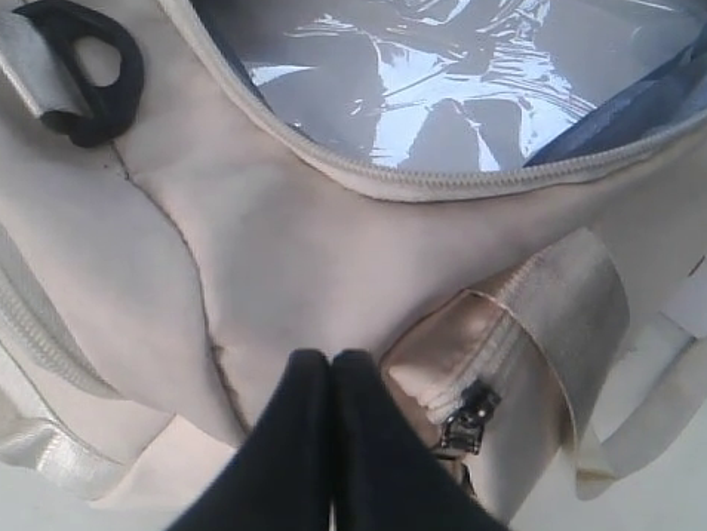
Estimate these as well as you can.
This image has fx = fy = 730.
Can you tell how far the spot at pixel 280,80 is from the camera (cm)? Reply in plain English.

Along the camera's viewing axis, the spot at pixel 280,80 is 32.7 cm out.

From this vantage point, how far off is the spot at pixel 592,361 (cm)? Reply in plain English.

Seen from the camera, the spot at pixel 592,361 lies at a depth of 20.9 cm.

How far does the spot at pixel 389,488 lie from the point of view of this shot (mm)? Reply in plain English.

Relative to the camera, the spot at pixel 389,488 sits at a depth of 79 mm.

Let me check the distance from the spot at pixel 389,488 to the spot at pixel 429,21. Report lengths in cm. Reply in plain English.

The vector from the spot at pixel 389,488 to the spot at pixel 429,21 has a length of 30.2 cm.

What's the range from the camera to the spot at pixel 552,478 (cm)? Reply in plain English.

The camera is separated from the spot at pixel 552,478 by 32.3 cm.

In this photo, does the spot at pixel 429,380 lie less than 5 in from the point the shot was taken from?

No.

